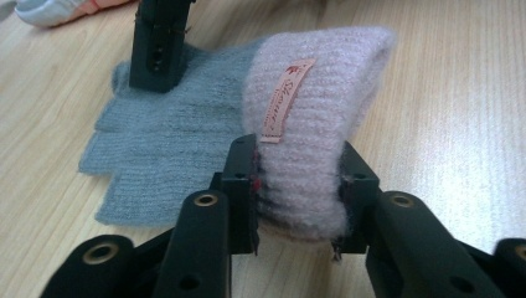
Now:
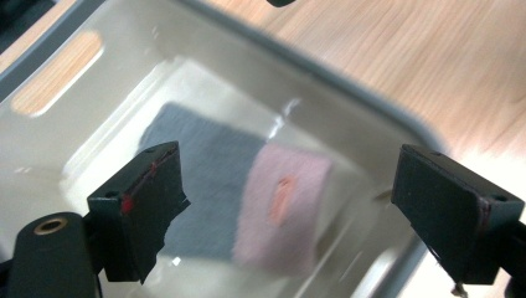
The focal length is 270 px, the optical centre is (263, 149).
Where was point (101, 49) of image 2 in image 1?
out of view
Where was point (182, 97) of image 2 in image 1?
out of view
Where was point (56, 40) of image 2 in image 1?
out of view
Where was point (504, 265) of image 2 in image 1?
on the gripper
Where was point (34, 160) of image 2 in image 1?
out of view
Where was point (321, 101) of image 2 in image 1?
out of view
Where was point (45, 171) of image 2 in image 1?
out of view
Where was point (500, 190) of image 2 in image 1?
on the gripper
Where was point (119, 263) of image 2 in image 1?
on the gripper
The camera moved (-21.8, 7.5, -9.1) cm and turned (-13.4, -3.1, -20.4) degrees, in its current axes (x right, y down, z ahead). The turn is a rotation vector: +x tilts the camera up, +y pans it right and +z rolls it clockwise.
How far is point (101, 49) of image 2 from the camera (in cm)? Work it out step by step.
Same point in image 1: out of view, so can't triangulate
Estimated depth ~ 22.1 cm
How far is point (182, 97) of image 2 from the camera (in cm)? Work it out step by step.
Same point in image 1: out of view, so can't triangulate
Estimated depth ~ 25.7 cm
